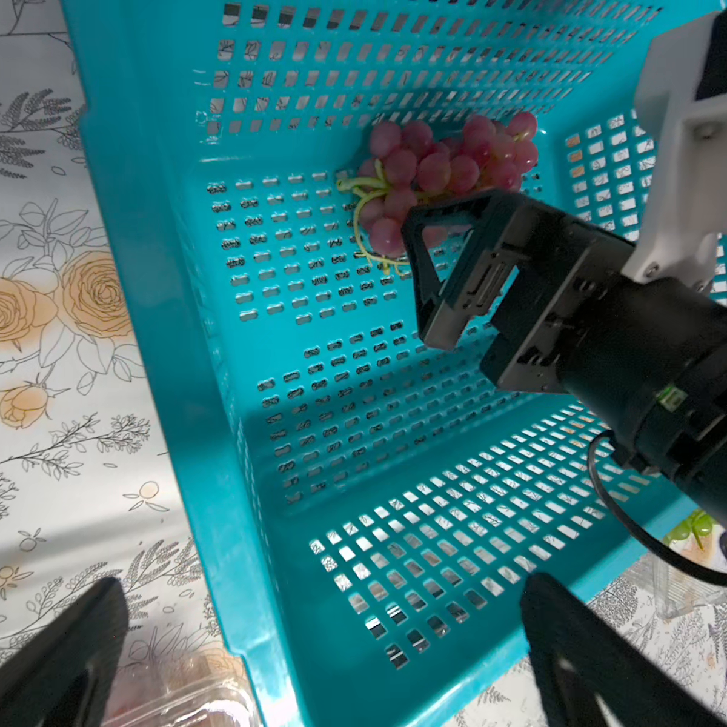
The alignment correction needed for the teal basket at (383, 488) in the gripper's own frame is 4cm right and 8cm down.
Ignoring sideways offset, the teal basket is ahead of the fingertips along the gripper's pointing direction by 12cm.
